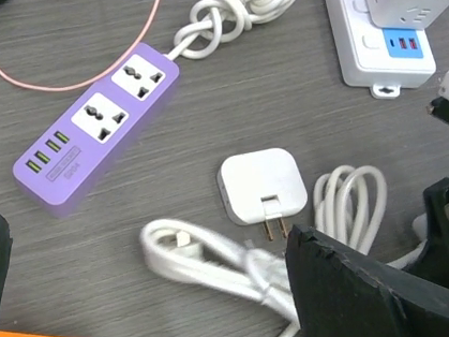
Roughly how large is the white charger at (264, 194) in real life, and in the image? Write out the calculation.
True size ≈ 6.9 cm
Edge pixels: (224, 205), (304, 184)
Size in pixels = sqrt((304 - 224)^2 + (205 - 184)^2) = 83 px
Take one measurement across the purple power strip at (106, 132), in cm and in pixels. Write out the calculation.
True size ≈ 5.3 cm
Edge pixels: (74, 104), (124, 148)
Size in pixels = sqrt((124 - 74)^2 + (148 - 104)^2) = 67 px
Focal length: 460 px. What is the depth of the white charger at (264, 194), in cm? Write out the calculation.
Depth = focal length * true size / size in pixels = 460 * 6.9 / 83 = 38.2 cm
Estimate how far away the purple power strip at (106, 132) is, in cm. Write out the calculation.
Depth = focal length * true size / size in pixels = 460 * 5.3 / 67 = 36.4 cm
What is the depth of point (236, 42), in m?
0.443
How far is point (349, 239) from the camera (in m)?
0.378
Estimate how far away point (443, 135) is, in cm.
42.7
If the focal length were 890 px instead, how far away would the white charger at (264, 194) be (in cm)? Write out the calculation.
Depth = focal length * true size / size in pixels = 890 * 6.9 / 83 = 74.0 cm
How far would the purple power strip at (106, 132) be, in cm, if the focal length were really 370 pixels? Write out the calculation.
Depth = focal length * true size / size in pixels = 370 * 5.3 / 67 = 29.3 cm
